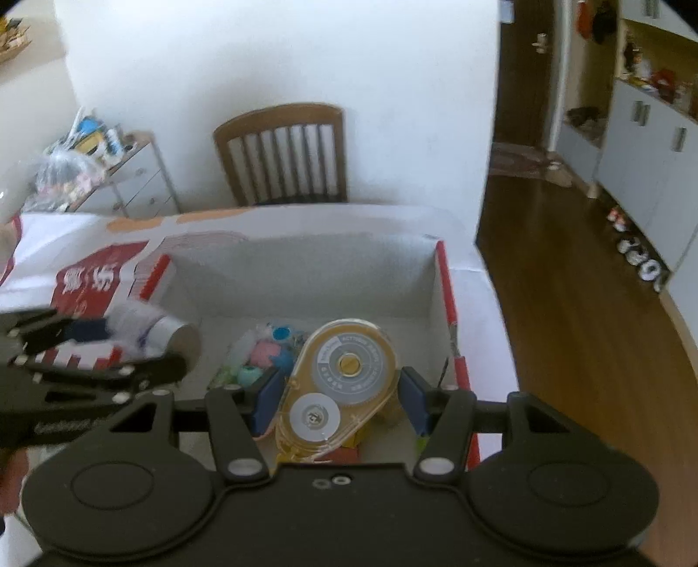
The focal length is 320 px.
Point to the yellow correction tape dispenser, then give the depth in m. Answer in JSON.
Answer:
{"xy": [340, 380], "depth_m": 0.137}

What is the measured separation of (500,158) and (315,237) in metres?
2.431

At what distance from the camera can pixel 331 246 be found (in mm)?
293

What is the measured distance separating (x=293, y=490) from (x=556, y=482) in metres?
0.050

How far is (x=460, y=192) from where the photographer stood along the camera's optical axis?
3.806 feet

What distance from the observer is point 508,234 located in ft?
5.308

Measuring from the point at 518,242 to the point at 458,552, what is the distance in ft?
5.997

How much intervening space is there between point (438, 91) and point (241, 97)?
664 mm

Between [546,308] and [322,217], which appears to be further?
[546,308]

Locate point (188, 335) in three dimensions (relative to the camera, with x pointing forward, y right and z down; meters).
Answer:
(0.187, -0.097, 0.023)

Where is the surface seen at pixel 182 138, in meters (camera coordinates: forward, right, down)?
(1.036, -0.620, -0.615)

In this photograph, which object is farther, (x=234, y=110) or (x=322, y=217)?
(x=234, y=110)

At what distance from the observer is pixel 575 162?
188.6cm

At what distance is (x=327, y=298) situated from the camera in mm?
339

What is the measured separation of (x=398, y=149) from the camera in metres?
1.054

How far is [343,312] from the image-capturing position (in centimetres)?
35.2

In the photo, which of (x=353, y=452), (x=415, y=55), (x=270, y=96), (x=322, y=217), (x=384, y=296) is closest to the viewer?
(x=353, y=452)

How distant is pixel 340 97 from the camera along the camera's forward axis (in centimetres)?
92.7
